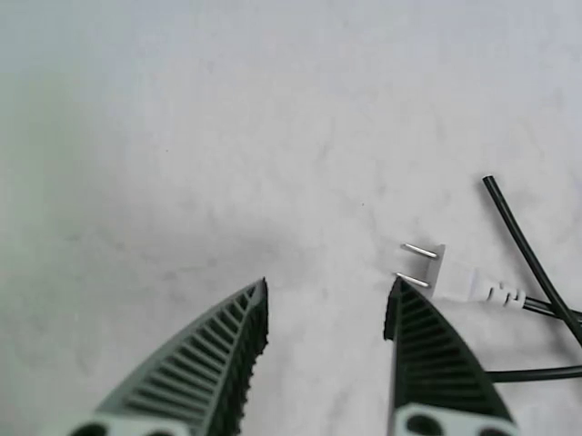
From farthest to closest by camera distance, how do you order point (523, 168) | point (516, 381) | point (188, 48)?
point (188, 48), point (523, 168), point (516, 381)

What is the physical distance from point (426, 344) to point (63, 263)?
0.552 ft

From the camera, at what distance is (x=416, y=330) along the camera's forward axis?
0.339ft

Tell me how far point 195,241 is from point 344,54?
4.58 inches

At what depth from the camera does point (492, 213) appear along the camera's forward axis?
18.4 cm

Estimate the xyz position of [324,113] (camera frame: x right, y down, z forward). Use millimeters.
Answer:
(16, -50, 198)

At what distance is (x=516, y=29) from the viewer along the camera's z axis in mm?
200

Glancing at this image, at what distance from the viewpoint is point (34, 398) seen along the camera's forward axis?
0.597 feet

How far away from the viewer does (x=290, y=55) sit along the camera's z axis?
20.5 cm

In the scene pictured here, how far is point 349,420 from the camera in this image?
0.563 ft

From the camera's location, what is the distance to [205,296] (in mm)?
185

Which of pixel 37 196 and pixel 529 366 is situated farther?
pixel 37 196

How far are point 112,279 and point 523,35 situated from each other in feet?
0.74

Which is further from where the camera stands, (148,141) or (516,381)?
(148,141)

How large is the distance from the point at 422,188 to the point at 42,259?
7.08 inches

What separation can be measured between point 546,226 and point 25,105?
0.26 meters

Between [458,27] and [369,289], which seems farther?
[458,27]

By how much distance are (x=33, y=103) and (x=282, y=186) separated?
0.14 meters

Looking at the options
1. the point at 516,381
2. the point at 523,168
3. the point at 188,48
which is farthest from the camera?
the point at 188,48

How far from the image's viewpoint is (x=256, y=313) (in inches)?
4.42

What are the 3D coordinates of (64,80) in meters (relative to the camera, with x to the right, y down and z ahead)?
(-0.116, -0.070, 0.211)

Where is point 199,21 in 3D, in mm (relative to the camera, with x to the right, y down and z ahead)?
(-47, -101, 212)

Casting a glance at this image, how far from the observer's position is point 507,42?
199 mm
